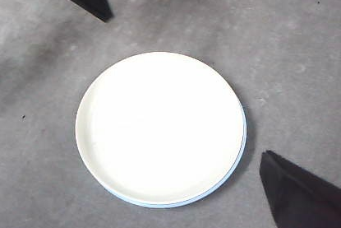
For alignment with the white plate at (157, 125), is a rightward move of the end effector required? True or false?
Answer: True.
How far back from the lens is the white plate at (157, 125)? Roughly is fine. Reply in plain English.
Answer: In camera coordinates, the white plate at (157, 125) has a depth of 47 centimeters.
